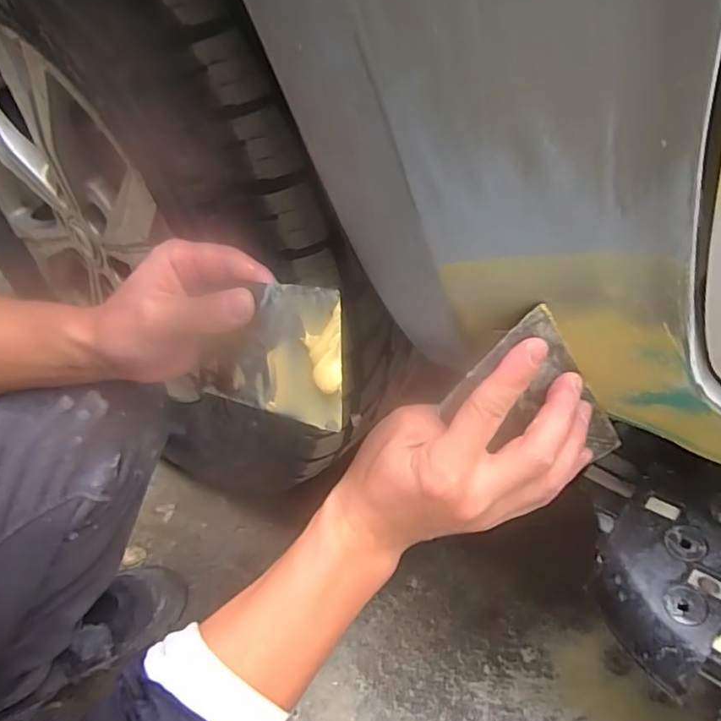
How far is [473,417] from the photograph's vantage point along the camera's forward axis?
27.2cm

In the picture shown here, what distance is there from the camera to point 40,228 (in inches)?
28.08

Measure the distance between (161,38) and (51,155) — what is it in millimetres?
289

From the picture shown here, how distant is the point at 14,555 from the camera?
0.40 m

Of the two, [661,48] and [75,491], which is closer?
[661,48]

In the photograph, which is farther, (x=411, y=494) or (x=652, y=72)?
(x=411, y=494)

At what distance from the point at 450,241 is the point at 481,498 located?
0.412ft

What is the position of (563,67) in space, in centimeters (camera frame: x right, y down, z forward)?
(6.9, -10.0, 19.8)

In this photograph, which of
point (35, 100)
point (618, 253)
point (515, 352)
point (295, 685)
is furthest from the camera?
point (35, 100)

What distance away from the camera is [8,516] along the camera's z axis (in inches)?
15.33

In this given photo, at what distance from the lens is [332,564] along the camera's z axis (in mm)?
300

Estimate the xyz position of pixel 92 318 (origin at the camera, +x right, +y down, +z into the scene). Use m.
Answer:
(-0.158, -0.024, 0.328)

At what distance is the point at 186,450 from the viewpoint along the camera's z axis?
0.73 metres

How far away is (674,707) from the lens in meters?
0.54

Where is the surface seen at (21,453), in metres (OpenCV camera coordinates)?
(-0.240, 0.066, 0.388)

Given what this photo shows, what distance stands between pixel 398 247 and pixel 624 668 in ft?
1.75

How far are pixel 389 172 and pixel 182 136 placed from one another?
0.19 m

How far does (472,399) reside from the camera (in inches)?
10.77

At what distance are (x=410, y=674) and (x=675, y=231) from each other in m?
0.53

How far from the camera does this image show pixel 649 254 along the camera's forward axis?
22.3 cm

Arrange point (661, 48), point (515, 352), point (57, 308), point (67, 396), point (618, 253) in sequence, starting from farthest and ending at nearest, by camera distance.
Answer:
point (67, 396)
point (57, 308)
point (515, 352)
point (618, 253)
point (661, 48)

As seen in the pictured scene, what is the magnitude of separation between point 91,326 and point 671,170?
0.979ft
